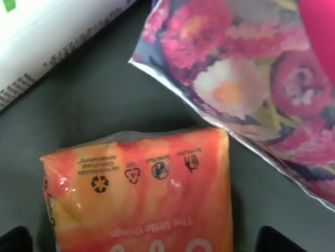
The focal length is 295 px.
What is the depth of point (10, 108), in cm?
10.6
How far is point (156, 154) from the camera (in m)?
0.086
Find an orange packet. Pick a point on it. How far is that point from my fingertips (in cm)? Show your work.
Where the fingertips would meet: pixel (135, 243), depth: about 9.5 cm
Orange packet: pixel (137, 212), depth: about 8.5 cm
Ahead = object depth - fingertip depth = 8.5 - 9.5 = -1.0 cm
Right of the fingertips: about 0.1 cm
Down from the fingertips: about -1.3 cm
Distance = sqrt(ahead^2 + right^2 + down^2) = sqrt((-1.0)^2 + 0.1^2 + (-1.3)^2) = 1.6 cm
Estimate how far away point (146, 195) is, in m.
0.085
